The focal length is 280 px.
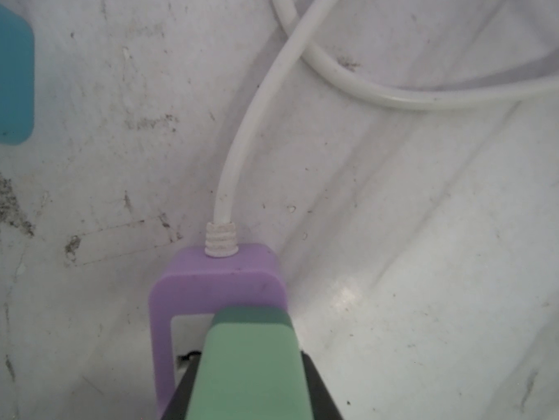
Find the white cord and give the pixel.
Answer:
(233, 177)

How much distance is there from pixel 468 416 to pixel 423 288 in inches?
2.65

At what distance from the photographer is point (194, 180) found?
11.8 cm

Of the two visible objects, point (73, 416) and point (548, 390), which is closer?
point (73, 416)

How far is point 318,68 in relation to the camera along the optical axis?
0.379 feet

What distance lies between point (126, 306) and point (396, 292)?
0.125 meters

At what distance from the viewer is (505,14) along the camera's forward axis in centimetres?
12.7

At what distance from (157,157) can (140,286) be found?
55 mm

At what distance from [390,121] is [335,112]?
24 mm

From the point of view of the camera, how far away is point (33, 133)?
10.7cm

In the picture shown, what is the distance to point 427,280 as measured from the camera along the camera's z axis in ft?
0.449

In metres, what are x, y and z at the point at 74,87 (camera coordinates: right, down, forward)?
(-0.086, -0.048, 0.107)

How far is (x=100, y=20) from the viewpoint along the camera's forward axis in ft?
0.347

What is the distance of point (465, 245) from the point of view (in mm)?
137

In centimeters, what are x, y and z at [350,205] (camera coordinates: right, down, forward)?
(3.0, -0.2, 12.8)

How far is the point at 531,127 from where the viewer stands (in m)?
0.134

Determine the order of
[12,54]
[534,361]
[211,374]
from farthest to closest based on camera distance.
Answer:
[534,361]
[12,54]
[211,374]

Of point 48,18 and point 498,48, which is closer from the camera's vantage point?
point 48,18
